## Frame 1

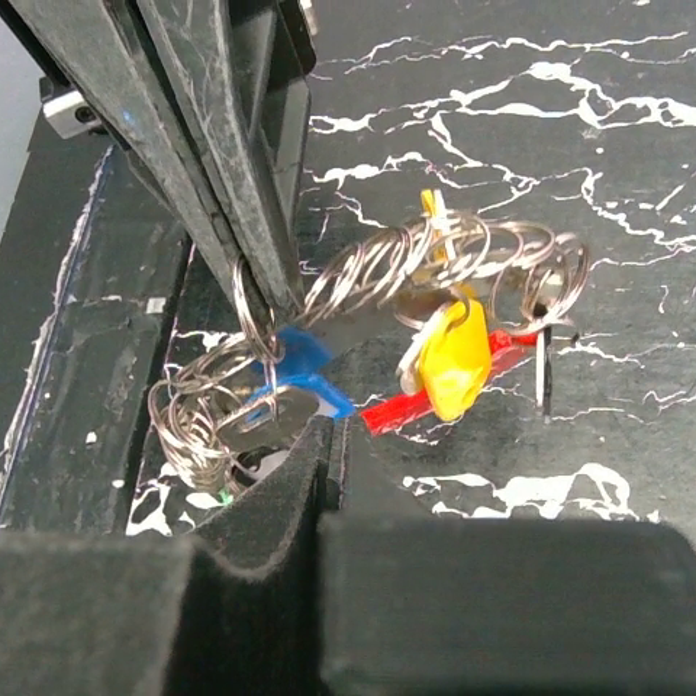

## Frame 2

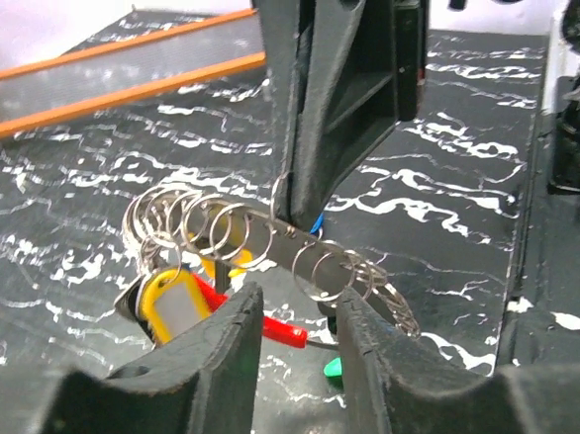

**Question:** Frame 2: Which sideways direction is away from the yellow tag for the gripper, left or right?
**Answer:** Right

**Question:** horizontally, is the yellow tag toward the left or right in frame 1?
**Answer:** Right

